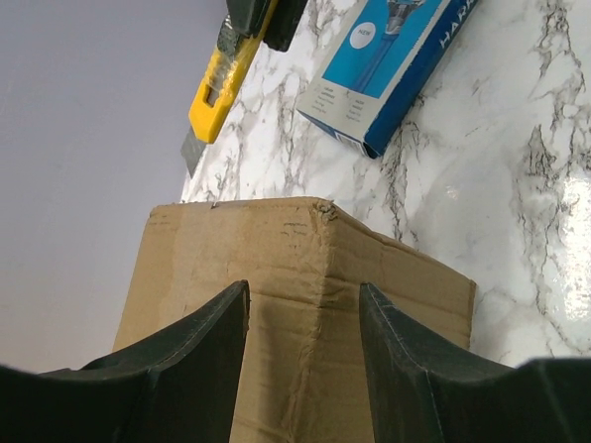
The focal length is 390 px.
Judging by the photo, is the box at [391, 44] more to the left or more to the right than the yellow utility knife at [234, 52]?
A: right
B: left
Answer:
A
Would the gripper's fingertips be past the box at [391, 44] after a 600 mm push forward?
A: No
B: Yes
Answer:
B
